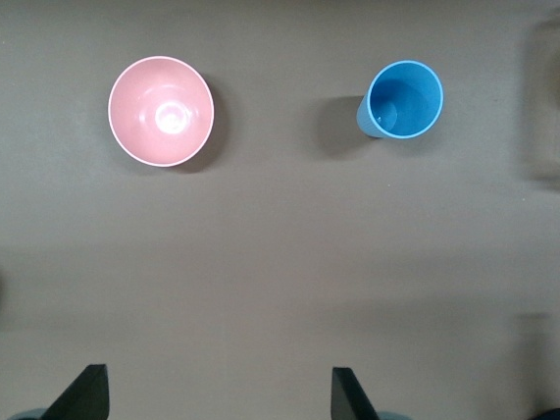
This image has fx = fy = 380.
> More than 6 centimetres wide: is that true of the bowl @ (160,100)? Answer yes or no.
yes
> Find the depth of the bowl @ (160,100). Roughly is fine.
52 centimetres
